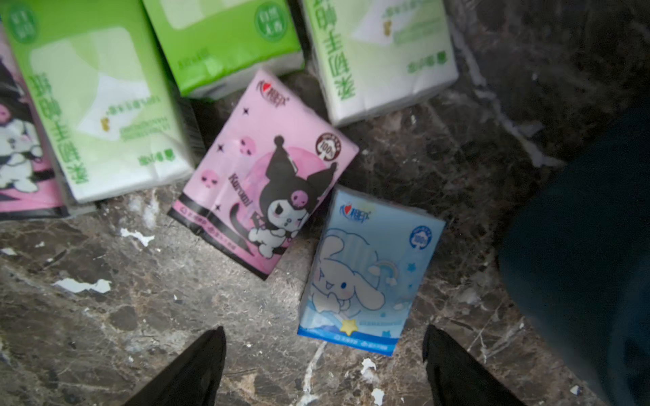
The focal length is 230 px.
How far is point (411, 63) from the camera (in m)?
0.092
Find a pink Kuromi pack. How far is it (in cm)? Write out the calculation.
Pixel: (276, 159)
Endpoints: (214, 245), (309, 109)
Size in pixels = √((309 - 214)² + (245 - 109)²) = 166 px
Actual size ≈ 6.9 cm
Depth = focal length × actual size / size in pixels = 230 × 6.9 / 166 = 9.6 cm
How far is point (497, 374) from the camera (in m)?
0.155
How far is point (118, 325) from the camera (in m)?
0.139
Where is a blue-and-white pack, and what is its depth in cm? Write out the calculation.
Pixel: (375, 250)
Endpoints: (347, 345), (391, 203)
Size in pixels = √((391 - 347)² + (345 - 203)²) = 149 px
Actual size ≈ 6.5 cm
Depth = focal length × actual size / size in pixels = 230 × 6.5 / 149 = 10.0 cm
